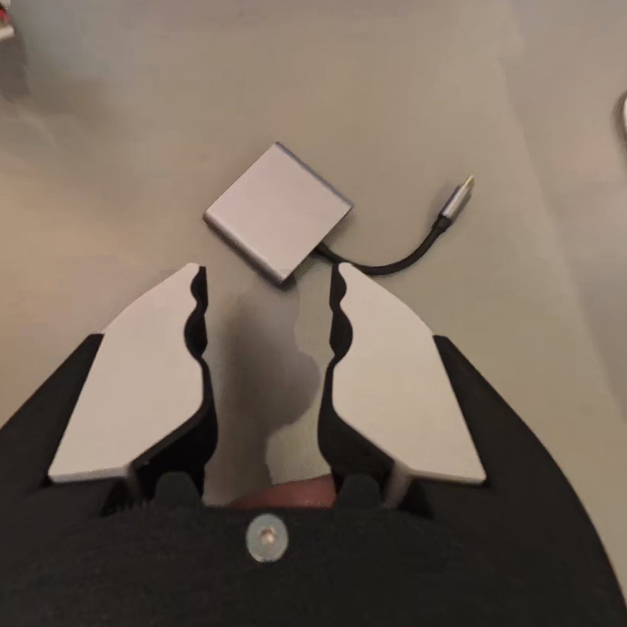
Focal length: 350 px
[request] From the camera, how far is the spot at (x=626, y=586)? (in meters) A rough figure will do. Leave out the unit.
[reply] 0.20
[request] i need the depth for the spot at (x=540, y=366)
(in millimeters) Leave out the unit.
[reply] 203
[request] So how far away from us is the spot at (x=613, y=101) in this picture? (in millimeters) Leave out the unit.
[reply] 238
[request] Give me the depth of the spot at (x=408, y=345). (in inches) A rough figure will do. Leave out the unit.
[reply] 4
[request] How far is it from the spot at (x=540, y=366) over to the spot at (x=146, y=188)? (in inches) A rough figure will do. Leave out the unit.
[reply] 9
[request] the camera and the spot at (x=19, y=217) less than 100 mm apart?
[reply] no
